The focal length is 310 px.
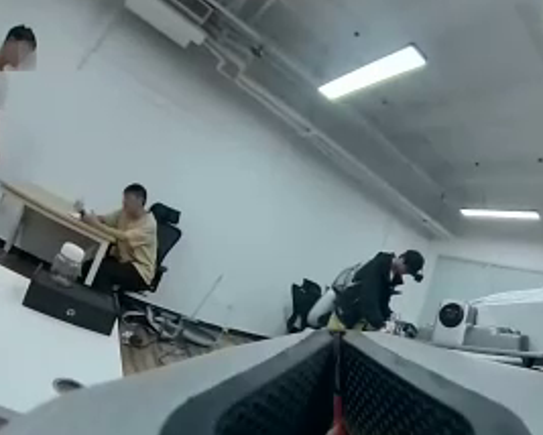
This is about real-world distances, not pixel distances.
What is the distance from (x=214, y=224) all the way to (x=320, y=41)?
2594 mm

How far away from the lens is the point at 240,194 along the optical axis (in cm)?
399.1

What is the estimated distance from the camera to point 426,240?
580.9 centimetres

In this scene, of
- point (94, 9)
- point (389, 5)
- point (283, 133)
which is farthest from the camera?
point (283, 133)

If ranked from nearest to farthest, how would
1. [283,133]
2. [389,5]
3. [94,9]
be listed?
1. [389,5]
2. [94,9]
3. [283,133]

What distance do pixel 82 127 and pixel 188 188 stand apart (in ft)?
4.480

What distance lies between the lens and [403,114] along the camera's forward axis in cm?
395.6

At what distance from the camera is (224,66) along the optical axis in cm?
336.4

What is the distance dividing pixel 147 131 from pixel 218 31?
1376 mm

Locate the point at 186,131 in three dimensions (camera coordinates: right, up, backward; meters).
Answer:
(-1.041, 1.013, -3.602)

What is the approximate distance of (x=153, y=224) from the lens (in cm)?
284.5

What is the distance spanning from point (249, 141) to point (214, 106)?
62.6 centimetres

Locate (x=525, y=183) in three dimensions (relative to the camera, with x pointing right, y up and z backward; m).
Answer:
(4.176, 0.470, -3.994)

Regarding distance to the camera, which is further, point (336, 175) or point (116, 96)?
point (336, 175)

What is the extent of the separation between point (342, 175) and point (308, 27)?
7.625 feet

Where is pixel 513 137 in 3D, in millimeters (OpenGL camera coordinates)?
(3178, 1020, -3182)

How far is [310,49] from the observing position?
11.537ft

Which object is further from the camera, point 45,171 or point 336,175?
point 336,175

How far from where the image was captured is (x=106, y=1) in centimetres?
295.9

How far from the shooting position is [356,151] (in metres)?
4.507

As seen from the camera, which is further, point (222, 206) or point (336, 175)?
point (336, 175)

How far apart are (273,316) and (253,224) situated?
134.8cm

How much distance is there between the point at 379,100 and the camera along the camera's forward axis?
3.909 metres
